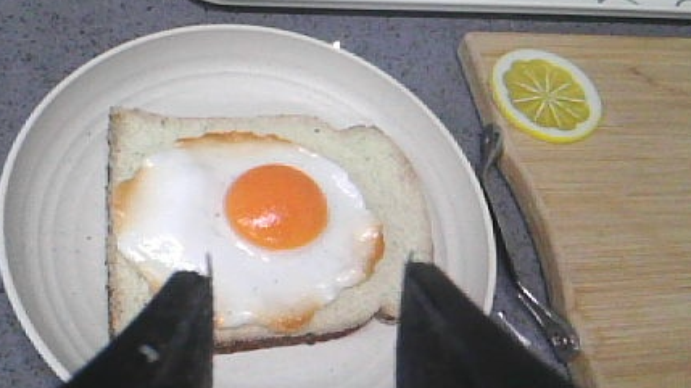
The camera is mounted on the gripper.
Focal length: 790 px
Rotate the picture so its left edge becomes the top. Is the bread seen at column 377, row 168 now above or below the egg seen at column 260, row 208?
below
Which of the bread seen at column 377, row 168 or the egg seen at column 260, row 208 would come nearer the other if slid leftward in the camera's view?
the bread
